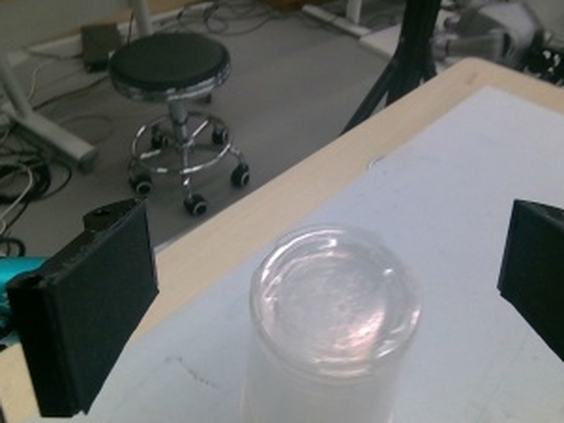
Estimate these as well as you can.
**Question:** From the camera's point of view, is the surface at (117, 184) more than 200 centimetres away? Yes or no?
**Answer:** No.

